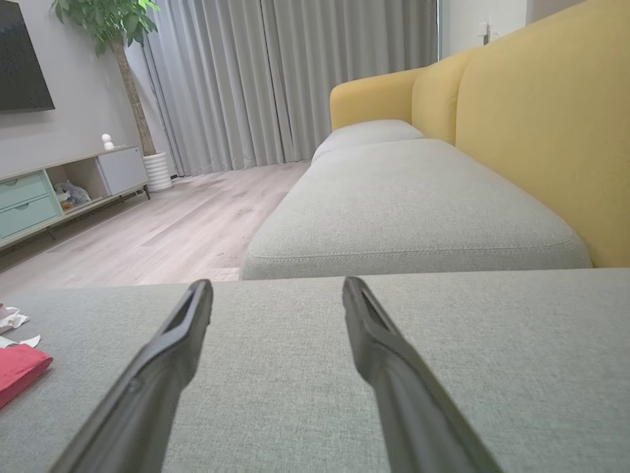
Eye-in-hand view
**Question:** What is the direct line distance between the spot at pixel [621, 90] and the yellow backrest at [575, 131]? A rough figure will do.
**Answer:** 11 centimeters

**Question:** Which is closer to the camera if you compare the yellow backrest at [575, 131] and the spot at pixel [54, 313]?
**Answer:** the spot at pixel [54, 313]

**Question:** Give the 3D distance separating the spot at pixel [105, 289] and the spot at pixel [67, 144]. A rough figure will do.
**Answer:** 274 centimeters

